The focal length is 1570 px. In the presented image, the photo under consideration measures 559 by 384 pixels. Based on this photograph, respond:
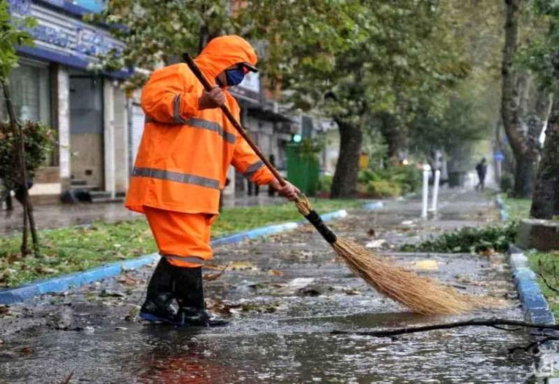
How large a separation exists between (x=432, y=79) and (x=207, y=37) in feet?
60.9

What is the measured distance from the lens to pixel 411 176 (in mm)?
71576

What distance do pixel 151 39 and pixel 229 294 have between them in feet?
48.7

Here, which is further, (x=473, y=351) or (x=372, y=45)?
(x=372, y=45)

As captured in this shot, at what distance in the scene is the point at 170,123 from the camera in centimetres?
977

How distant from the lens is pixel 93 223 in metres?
25.9

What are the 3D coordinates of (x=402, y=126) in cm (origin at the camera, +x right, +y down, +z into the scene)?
(525, -278, 6684)

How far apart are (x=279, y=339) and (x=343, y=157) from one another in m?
42.5

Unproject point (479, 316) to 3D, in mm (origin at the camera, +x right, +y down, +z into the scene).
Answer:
(1395, 869, 10952)

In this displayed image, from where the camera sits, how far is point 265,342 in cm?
930

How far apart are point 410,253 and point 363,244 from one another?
2608 mm

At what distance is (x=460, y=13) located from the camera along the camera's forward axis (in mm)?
50152

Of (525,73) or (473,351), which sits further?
(525,73)

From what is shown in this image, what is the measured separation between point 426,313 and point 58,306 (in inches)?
113

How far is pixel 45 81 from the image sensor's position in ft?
130

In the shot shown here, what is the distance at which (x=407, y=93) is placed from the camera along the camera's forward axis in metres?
46.1

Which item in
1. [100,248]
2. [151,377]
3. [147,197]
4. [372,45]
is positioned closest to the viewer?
[151,377]

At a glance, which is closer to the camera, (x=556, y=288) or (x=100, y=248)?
(x=556, y=288)

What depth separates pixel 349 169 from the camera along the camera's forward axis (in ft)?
172

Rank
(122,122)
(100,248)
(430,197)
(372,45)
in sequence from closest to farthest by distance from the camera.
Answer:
(100,248) < (372,45) < (122,122) < (430,197)

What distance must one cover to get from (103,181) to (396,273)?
115 ft

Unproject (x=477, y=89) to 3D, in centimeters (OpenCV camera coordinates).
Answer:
(981, -511, 7784)

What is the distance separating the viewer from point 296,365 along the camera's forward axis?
8225 mm
